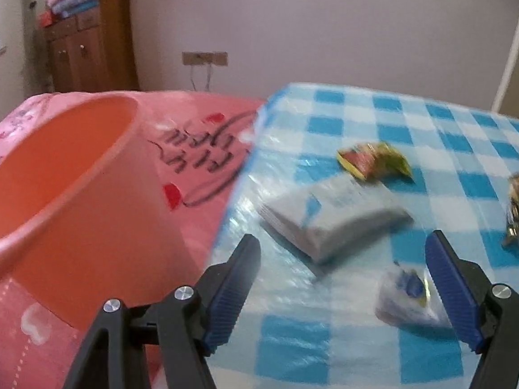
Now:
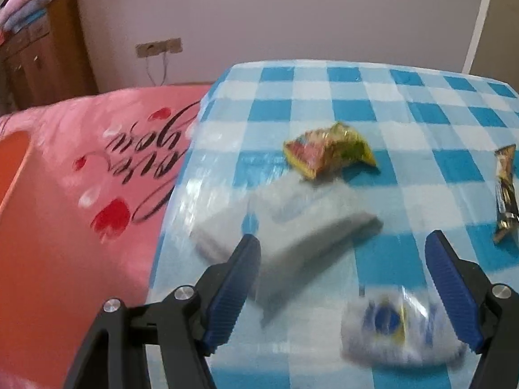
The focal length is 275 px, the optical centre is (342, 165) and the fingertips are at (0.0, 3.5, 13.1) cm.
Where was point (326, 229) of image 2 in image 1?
[371, 216]
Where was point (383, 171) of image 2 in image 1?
[416, 182]
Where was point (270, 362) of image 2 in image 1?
[315, 315]
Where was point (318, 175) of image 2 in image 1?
[367, 177]
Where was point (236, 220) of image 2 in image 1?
[300, 202]
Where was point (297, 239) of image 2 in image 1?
[349, 220]
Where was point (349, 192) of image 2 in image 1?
[389, 194]
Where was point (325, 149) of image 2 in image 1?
[373, 157]
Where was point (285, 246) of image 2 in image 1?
[339, 224]
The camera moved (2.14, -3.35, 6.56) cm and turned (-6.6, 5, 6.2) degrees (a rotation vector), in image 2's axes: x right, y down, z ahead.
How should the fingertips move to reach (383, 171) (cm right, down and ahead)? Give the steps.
Match in image 1: (416, 182)
Lens distortion: small
With the camera's turn undone = (416, 182) rotated by (6.6, -5, -6.2) degrees = (391, 144)
Disparity in y = 144 - 171 = -27 px
Pixels from centre = 144 - 165 = -21 px
Depth = (focal length · move down - pixels from centre · move ahead) / disparity = (275 · (-3.35) - (-21) · 6.56) / (-27) = (-921.25 - (-137.76)) / (-27) = -783.49 / (-27) = 29.0 cm
Right of the camera = (x - centre x) · depth / focal length = (383 - 342) · 29.0 / 275 = 4.3 cm
Down from the camera = (y - centre y) · depth / focal length = (171 - 165) · 29.0 / 275 = 0.6 cm
From the fingertips = (right, down, depth) - fingertips = (4.3, 0.6, 29.0) - (0.0, 3.5, 13.1) = (4.3, -2.9, 15.9) cm
Between the fingers? no
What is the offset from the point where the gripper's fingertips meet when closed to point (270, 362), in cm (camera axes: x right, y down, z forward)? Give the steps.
Match in image 1: (315, 315)
Lens distortion: too large to triangulate
Depth by eye ≈ 14.9 cm
Right of the camera ≈ -5.0 cm
Down from the camera ≈ 13.5 cm
From the fingertips = (right, down, depth) - fingertips = (-5.0, 13.5, 14.9) - (0.0, 3.5, 13.1) = (-5.0, 10.0, 1.8) cm
Between the fingers? no
